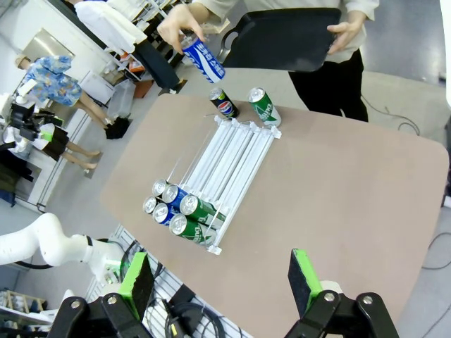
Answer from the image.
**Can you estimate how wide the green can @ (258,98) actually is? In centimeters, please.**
4.9 cm

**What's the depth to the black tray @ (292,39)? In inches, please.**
22.2 in

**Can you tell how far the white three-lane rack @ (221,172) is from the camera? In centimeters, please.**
75.7 cm

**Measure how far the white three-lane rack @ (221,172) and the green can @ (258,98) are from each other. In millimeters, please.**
244 mm

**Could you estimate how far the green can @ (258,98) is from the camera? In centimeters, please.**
63.3 cm

